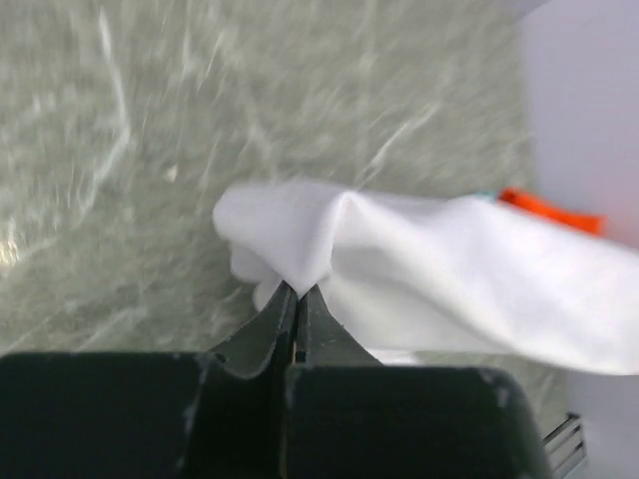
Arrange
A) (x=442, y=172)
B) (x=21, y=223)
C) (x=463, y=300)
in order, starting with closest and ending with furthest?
(x=463, y=300), (x=21, y=223), (x=442, y=172)

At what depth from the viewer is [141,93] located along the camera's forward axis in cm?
30.3

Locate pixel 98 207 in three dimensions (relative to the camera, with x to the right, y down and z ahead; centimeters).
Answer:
(-15.8, -2.5, 27.9)

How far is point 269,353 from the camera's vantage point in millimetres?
79

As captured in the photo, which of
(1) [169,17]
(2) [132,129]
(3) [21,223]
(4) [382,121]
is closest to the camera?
(3) [21,223]

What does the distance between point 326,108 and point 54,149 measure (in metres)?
0.250

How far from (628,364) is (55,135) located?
380 millimetres

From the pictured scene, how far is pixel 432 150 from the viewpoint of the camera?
0.504 metres

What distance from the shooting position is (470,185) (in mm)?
546

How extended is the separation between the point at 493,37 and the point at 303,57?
1.296 feet

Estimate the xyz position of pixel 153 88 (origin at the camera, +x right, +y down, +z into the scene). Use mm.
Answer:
(-131, -122, 308)

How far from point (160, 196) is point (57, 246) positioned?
0.079m

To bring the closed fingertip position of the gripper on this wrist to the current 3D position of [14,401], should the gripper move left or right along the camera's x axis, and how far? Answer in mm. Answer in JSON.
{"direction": "left", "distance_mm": 19}

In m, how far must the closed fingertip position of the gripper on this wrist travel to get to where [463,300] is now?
0.094

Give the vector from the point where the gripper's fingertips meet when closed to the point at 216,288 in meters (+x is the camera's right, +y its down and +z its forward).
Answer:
(-0.079, 0.021, 0.175)

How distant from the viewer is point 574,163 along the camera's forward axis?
640 mm

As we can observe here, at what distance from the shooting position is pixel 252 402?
4.8 centimetres

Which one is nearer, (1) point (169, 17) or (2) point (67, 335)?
(2) point (67, 335)

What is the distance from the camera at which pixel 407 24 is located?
49.7 centimetres

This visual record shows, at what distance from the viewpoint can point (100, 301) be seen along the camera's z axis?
0.275 meters

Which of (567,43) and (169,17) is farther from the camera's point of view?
(567,43)

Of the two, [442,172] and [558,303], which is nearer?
[558,303]

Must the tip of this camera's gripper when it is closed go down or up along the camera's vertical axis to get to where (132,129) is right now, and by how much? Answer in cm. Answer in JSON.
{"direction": "up", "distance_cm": 10.4}

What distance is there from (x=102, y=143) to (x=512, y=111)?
23.83 inches

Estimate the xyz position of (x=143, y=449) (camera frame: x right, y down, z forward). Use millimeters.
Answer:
(-13, 16, 29)

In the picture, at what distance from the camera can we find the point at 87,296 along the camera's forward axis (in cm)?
27.1

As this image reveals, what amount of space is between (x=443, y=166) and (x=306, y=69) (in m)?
0.226
